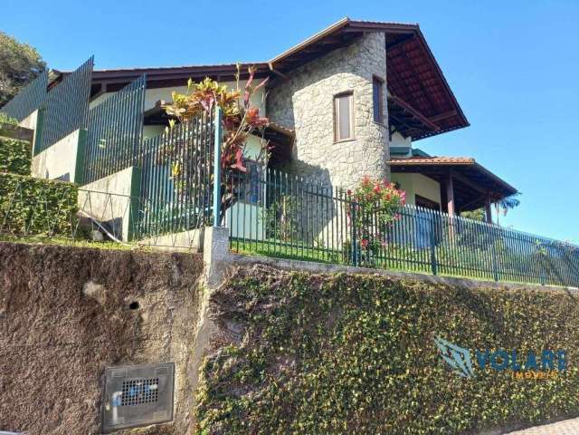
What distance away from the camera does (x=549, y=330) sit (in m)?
9.83

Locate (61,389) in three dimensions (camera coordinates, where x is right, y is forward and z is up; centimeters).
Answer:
(-186, 394, -141)

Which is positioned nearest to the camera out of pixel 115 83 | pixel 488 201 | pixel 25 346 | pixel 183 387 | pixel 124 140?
pixel 25 346

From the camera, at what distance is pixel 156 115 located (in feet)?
37.9

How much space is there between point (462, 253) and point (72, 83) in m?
8.37

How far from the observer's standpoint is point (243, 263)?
534cm

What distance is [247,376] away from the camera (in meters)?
4.98

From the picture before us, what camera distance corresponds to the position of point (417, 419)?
6539 millimetres

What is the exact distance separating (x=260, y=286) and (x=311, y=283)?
2.61 ft

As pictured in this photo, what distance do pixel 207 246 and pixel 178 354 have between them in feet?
3.75

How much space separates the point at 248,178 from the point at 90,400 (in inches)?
120

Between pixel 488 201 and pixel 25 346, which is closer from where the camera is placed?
pixel 25 346

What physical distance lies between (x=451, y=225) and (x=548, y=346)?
10.7ft

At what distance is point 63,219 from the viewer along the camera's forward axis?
6227 millimetres

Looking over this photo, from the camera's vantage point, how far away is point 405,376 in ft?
21.5

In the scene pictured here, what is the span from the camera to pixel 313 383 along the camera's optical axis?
18.1ft

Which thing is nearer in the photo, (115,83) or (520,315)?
(520,315)

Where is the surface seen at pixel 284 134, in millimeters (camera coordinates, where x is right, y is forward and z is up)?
(-141, 13633, 2349)

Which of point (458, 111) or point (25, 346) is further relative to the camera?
point (458, 111)

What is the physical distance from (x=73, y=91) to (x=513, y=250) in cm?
980

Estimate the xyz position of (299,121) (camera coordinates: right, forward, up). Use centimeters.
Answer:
(30, 1404, 279)

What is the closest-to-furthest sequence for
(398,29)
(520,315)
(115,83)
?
(520,315), (115,83), (398,29)

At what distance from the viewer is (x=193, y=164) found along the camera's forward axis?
19.1ft
